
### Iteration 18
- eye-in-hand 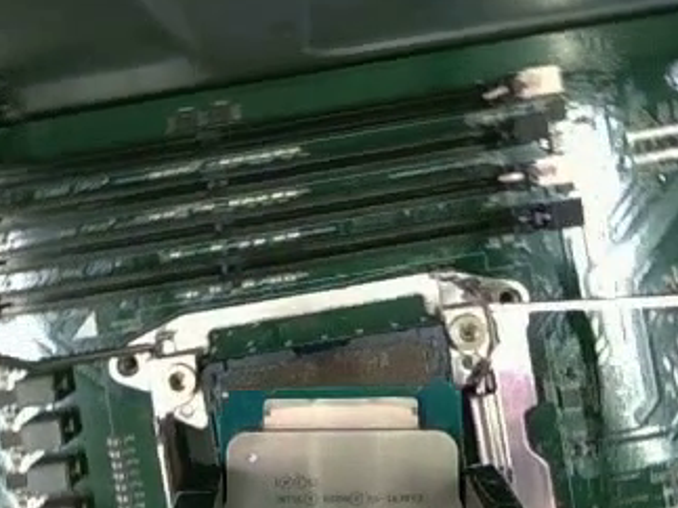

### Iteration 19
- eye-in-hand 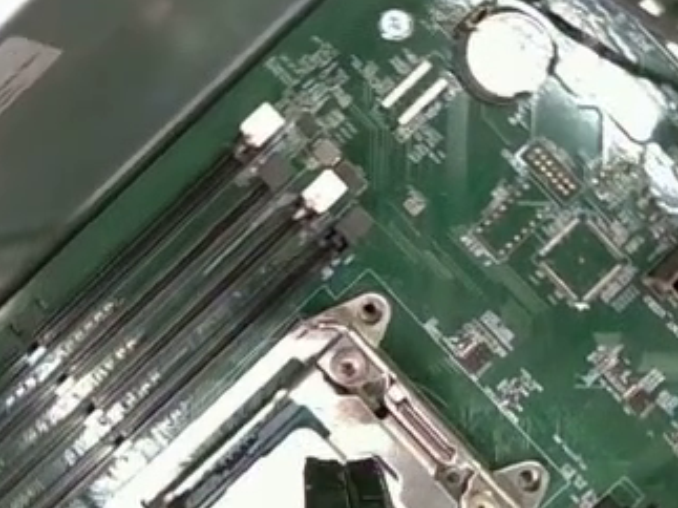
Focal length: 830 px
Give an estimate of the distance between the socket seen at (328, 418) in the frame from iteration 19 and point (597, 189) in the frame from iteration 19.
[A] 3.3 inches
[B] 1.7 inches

A

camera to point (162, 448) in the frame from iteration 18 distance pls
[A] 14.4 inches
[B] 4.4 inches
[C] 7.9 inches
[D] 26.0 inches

C

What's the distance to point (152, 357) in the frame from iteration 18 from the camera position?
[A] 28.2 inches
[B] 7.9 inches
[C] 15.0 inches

B

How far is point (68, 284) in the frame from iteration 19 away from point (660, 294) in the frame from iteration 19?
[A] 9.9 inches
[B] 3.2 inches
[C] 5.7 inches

C

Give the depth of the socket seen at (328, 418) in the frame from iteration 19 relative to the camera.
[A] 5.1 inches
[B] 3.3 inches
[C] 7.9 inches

C

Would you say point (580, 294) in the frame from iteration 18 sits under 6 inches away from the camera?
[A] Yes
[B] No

B

